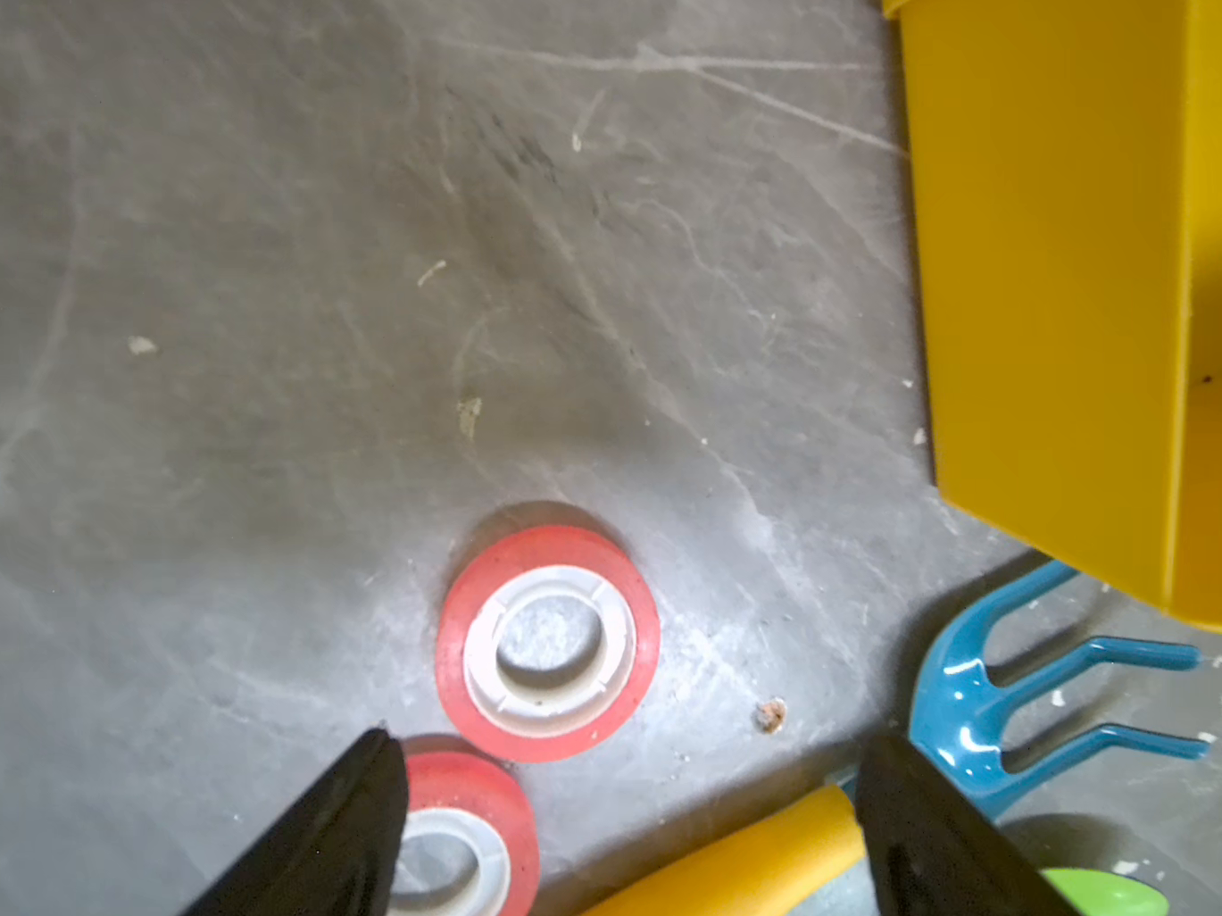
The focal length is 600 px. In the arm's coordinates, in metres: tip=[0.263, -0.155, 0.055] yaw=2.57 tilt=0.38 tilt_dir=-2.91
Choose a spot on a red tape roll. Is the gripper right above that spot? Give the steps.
Red tape roll: at (526, 723)
Spot straight below the gripper: (565, 607)
Gap right in the picture ≈ -0.011 m
Gap up in the picture ≈ -0.026 m
Picture right, in the arm's axes = (cos(yaw), sin(yaw)) = (cos(2.57), sin(2.57)) = (-0.841, 0.541)
Picture up, in the arm's axes = (-sin(yaw), cos(yaw)) = (-0.541, -0.841)
Move = gap right × picture right + gap up × picture up = -0.011 × (-0.841, 0.541) + (-0.026) × (-0.541, -0.841) = (0.023, 0.016) m
New position = tip + move = (0.263, -0.155) + (0.023, 0.016) = (0.286, -0.139) m
Length of the move = √(0.023² + 0.016²) = 0.028 m
Lined up (within 0.02 m)? 0.028 ≥ 0.02, so no
